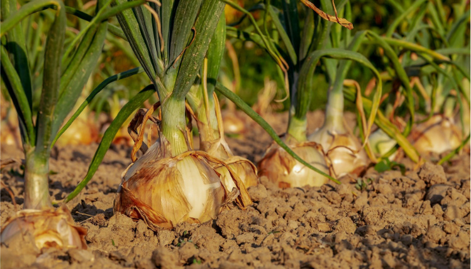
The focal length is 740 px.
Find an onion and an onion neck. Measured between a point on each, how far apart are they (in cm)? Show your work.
Onion: at (174, 188), depth ≈ 55.8 cm
Onion neck: at (174, 124), depth ≈ 58.5 cm
Gap in the image plane ≈ 4.9 cm
Depth gap = 58.5 - 55.8 = 2.7 cm
Distance = √(gap in the image plane² + depth gap²) = √(4.9² + 2.7²) = 5.6 cm
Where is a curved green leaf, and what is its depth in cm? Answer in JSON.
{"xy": [265, 126], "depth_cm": 63.5}
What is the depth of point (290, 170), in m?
0.708
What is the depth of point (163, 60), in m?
0.579
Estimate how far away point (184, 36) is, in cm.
56.3
